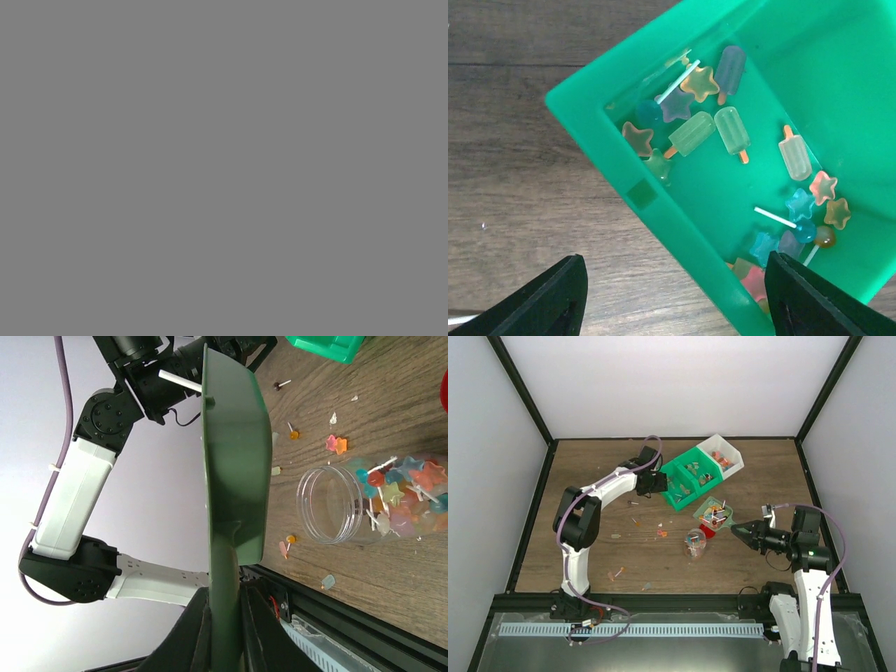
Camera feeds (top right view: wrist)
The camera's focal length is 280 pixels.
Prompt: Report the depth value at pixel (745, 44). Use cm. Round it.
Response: Estimated at 16 cm.

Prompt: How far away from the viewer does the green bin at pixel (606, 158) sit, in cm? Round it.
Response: It's 9 cm away.

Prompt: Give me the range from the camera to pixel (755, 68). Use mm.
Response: 164 mm.

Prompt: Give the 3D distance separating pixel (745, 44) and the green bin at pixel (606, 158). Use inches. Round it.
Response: That's roughly 5 in.

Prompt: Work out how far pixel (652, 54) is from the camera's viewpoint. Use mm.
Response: Roughly 96 mm.

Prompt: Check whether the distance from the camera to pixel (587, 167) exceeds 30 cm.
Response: No.

